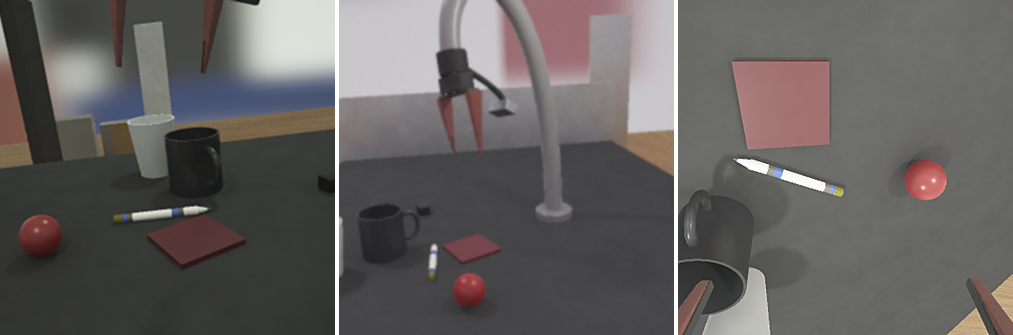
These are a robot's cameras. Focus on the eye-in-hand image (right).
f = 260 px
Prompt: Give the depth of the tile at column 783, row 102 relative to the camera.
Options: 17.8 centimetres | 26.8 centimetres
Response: 26.8 centimetres

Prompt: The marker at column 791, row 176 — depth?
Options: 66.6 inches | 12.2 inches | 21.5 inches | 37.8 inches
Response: 12.2 inches

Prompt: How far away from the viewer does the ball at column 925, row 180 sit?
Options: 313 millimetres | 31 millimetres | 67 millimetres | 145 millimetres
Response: 313 millimetres

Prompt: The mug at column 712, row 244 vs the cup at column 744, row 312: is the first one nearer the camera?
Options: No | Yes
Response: Yes

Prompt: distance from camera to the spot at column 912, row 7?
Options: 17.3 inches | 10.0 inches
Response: 10.0 inches

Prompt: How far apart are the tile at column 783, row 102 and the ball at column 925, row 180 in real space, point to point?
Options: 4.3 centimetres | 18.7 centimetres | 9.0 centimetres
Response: 18.7 centimetres

